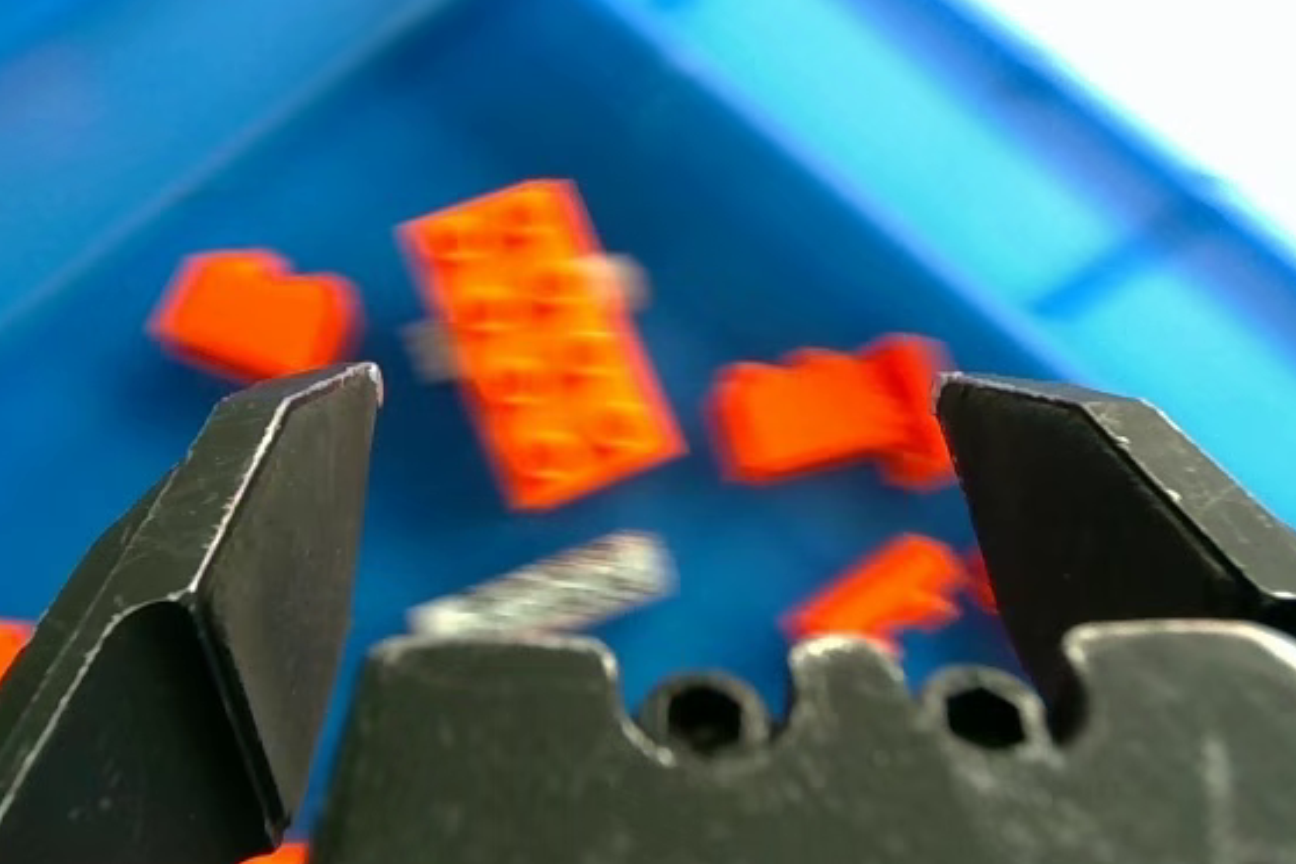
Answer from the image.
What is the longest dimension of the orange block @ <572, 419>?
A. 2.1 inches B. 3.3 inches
A
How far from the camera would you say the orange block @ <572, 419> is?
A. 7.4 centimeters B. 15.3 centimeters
B
